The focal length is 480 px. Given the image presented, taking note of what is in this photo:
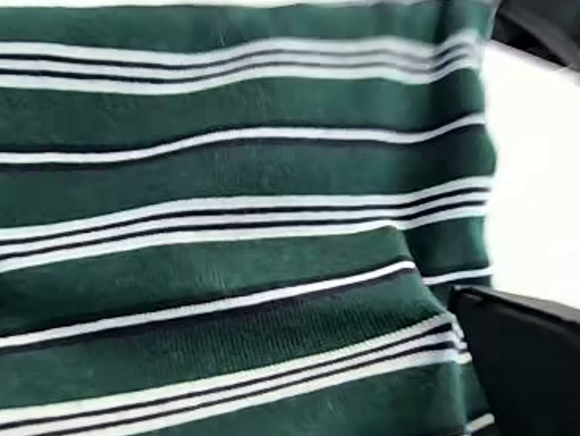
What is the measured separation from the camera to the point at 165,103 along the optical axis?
133 mm

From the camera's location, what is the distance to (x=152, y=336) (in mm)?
95

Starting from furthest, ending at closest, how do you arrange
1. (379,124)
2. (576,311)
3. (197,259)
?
(379,124), (197,259), (576,311)

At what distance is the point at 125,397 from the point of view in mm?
89

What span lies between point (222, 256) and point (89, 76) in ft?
0.216

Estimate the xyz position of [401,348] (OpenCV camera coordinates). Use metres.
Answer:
(0.024, 0.029, 0.107)

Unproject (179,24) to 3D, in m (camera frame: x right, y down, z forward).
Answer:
(-0.033, -0.058, 0.146)

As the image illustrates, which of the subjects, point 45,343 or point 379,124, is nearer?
point 45,343

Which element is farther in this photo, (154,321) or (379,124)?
(379,124)

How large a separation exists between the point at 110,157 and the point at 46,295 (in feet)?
0.134

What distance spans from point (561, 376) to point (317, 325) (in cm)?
4.7

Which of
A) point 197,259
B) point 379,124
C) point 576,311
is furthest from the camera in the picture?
point 379,124

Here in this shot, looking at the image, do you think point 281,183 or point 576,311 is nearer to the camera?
point 576,311

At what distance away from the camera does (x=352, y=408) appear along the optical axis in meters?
0.098

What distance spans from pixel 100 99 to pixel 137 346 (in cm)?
7.1

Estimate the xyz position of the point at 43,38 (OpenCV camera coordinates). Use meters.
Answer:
(-0.070, -0.051, 0.133)

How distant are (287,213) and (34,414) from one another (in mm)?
72

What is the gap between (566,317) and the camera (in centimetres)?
7.2

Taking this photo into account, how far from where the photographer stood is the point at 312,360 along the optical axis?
0.333 feet

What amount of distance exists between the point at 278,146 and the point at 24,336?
0.078m

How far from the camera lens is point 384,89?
154mm

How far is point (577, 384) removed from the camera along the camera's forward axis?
68 mm

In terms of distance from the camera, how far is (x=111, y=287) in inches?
3.88
